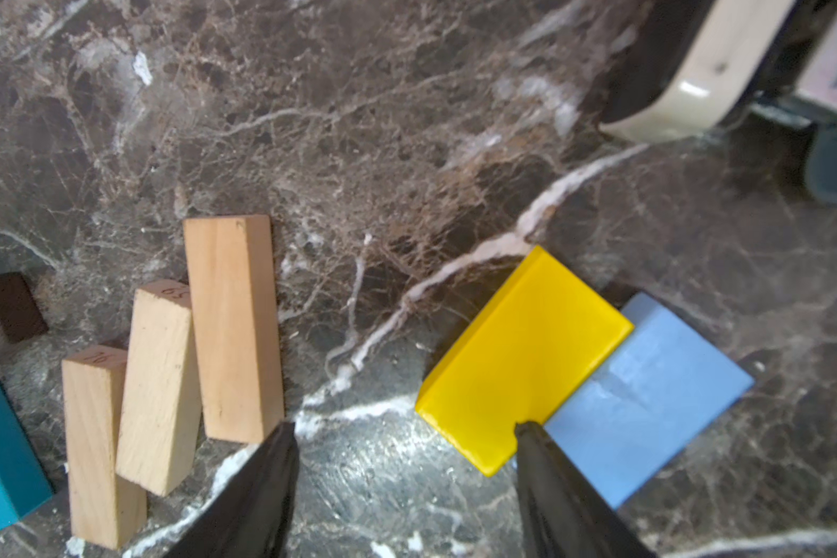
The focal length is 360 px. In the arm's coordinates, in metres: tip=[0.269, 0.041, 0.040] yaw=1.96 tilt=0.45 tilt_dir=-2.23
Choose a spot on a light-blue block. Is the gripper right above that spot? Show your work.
Light-blue block: at (659, 394)
Going straight down, the gripper lands at: (419, 412)
Error right in the image ≈ 0.065 m
Error up in the image ≈ 0.013 m
Image right, in the arm's axes = (cos(yaw), sin(yaw)) = (cos(1.96), sin(1.96)) = (-0.379, 0.925)
Image up, in the arm's axes = (-sin(yaw), cos(yaw)) = (-0.925, -0.379)
Move = error right × image right + error up × image up = 0.065 × (-0.379, 0.925) + 0.013 × (-0.925, -0.379) = (-0.037, 0.055) m
New position = tip + move = (0.269, 0.041) + (-0.037, 0.055) = (0.232, 0.096) m
Distance to move = √((-0.037)² + 0.055²) = 0.066 m
Lined up (within 0.02 m)? 0.066 ≥ 0.02, so no
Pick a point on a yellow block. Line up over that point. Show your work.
Yellow block: at (521, 357)
Going straight down, the gripper lands at: (419, 412)
Error right in the image ≈ 0.030 m
Error up in the image ≈ 0.019 m
Image right, in the arm's axes = (cos(yaw), sin(yaw)) = (cos(1.96), sin(1.96)) = (-0.379, 0.925)
Image up, in the arm's axes = (-sin(yaw), cos(yaw)) = (-0.925, -0.379)
Move = error right × image right + error up × image up = 0.030 × (-0.379, 0.925) + 0.019 × (-0.925, -0.379) = (-0.029, 0.021) m
New position = tip + move = (0.269, 0.041) + (-0.029, 0.021) = (0.240, 0.062) m
Distance to move = √((-0.029)² + 0.021²) = 0.036 m
Lined up to begin with (within 0.02 m)? 0.036 ≥ 0.02, so no
